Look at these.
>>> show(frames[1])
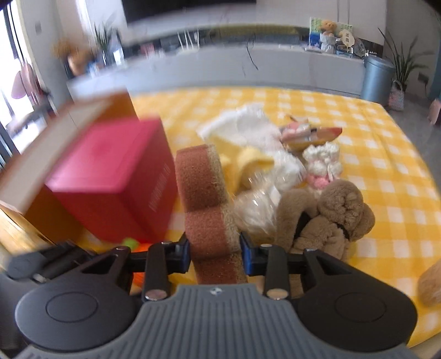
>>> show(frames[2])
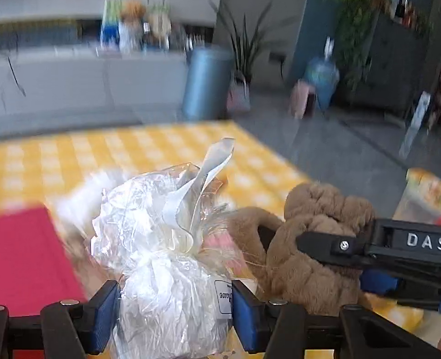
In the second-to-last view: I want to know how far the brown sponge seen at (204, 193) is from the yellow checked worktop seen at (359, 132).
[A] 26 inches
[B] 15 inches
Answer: [B] 15 inches
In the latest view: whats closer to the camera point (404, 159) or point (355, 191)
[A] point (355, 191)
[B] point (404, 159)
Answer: [A] point (355, 191)
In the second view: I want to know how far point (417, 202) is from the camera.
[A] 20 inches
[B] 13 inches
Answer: [B] 13 inches
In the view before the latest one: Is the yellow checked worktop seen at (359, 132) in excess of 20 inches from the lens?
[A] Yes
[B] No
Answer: [B] No
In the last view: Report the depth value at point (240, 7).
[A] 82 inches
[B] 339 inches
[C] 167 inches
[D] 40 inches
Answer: [A] 82 inches
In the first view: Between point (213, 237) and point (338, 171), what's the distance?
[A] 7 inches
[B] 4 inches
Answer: [A] 7 inches
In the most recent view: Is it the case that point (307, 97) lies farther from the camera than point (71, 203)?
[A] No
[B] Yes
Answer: [B] Yes
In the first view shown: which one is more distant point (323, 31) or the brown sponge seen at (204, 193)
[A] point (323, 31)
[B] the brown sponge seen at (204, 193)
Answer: [A] point (323, 31)
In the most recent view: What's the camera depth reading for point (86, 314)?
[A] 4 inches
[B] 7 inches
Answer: [A] 4 inches
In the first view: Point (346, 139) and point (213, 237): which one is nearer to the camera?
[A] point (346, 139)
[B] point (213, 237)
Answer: [B] point (213, 237)
